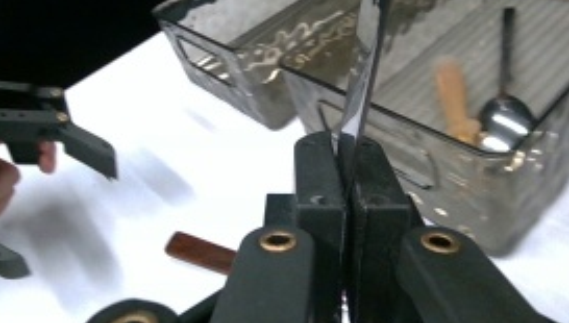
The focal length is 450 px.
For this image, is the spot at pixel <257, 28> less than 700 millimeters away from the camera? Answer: yes
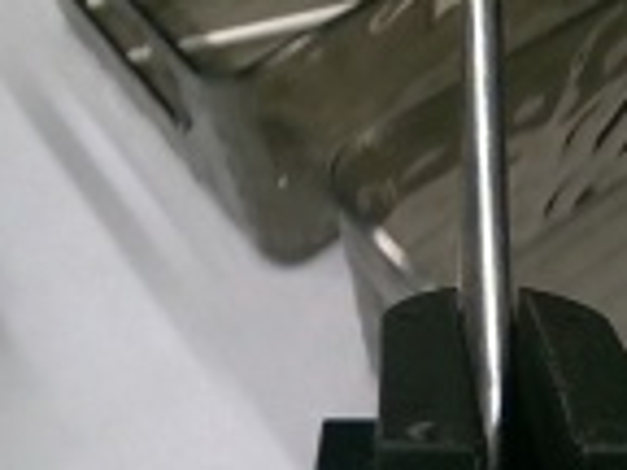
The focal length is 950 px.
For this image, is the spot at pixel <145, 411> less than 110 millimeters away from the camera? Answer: no
